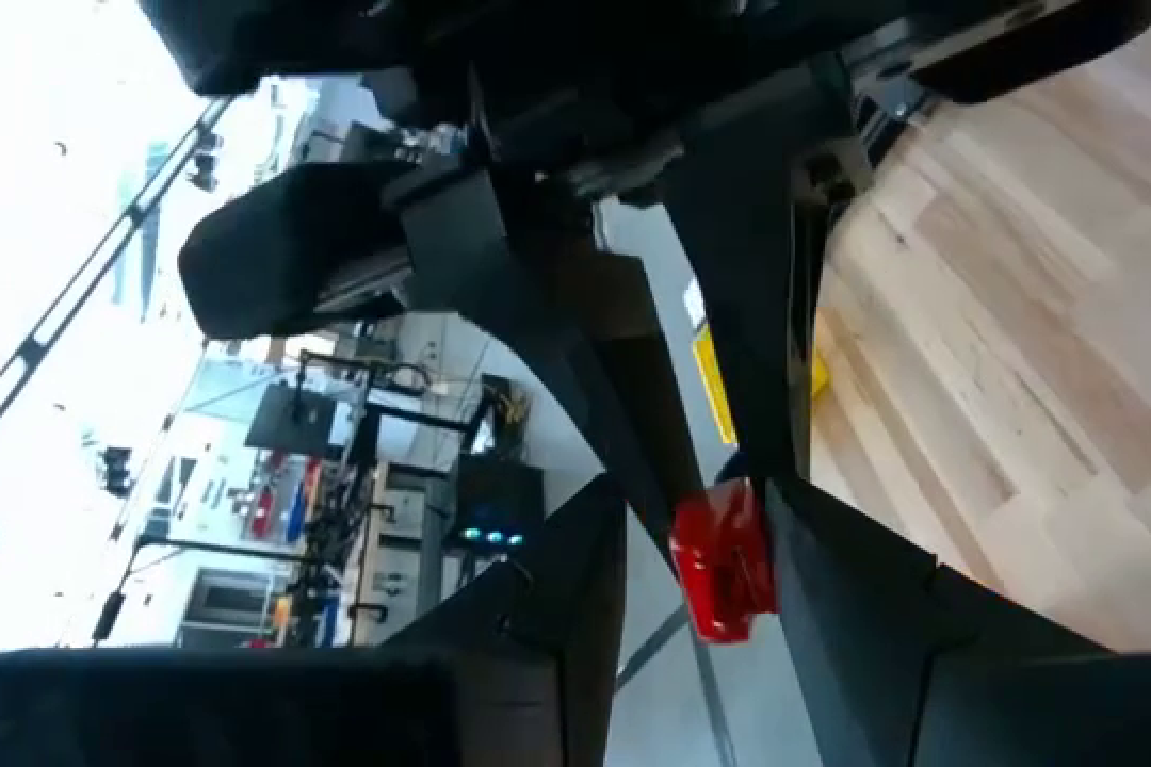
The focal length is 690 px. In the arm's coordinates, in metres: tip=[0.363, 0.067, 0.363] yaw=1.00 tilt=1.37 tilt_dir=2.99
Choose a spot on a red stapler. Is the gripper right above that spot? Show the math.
Red stapler: pixel (723, 574)
Going straight down, the gripper lands at: (730, 514)
Gap right in the image ≈ -0.005 m
Gap up in the image ≈ -0.008 m
Image right, in the arm's axes = (cos(yaw), sin(yaw)) = (cos(1.00), sin(1.00)) = (0.540, 0.841)
Image up, in the arm's axes = (-sin(yaw), cos(yaw)) = (-0.841, 0.540)
Move = gap right × image right + gap up × image up = -0.005 × (0.540, 0.841) + (-0.008) × (-0.841, 0.540) = (0.004, -0.009) m
Goal = tip + move = (0.363, 0.067) + (0.004, -0.009) = (0.367, 0.058) m
Distance to move = √(0.004² + (-0.009)²) = 0.010 m
Lined up (within 0.02 m)? 0.010 < 0.02, so yes
